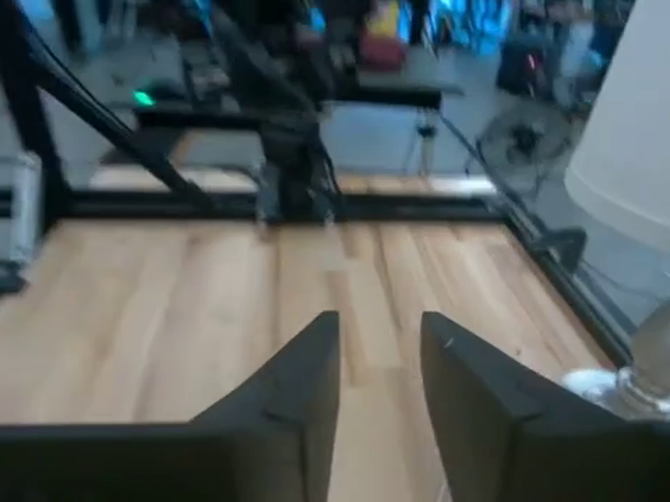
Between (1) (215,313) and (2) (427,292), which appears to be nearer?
(1) (215,313)

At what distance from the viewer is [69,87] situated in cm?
59.9

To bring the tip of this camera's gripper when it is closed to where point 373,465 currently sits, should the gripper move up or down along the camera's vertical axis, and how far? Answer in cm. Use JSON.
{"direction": "down", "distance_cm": 17.2}

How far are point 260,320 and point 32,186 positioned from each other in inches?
14.87

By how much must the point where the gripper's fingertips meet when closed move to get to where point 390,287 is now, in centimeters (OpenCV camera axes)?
(6.2, 3.1, 50.3)

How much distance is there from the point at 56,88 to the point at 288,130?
0.30m

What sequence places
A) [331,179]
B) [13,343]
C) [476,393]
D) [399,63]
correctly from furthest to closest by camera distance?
[399,63] > [331,179] > [13,343] > [476,393]

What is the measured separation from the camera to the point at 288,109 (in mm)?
418

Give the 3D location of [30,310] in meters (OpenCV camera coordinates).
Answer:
(-0.356, 0.069, 0.529)

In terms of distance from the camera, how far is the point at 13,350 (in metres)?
0.48

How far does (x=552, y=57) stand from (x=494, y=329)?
462.4 cm

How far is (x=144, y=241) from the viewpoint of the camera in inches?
25.99

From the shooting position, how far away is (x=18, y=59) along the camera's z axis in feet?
1.84

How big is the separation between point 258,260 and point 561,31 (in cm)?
483.9

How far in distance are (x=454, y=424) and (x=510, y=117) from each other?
3.22 meters

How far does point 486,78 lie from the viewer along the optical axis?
4.66 m

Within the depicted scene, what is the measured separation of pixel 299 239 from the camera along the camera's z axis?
0.70m

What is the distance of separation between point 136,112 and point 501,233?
778 mm

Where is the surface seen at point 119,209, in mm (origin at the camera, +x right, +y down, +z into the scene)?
(-333, -64, 702)

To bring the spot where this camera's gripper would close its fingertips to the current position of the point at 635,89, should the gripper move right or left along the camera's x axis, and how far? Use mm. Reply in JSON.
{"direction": "right", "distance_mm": 161}

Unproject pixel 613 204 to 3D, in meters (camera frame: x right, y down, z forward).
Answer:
(0.163, -0.027, 0.262)

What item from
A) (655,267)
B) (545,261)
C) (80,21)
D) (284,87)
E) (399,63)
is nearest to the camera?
(284,87)

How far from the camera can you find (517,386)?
6.9 centimetres

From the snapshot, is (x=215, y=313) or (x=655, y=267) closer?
(x=215, y=313)

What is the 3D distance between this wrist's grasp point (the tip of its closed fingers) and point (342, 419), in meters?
0.36

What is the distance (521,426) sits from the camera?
6.0 centimetres

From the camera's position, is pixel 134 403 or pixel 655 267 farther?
pixel 655 267
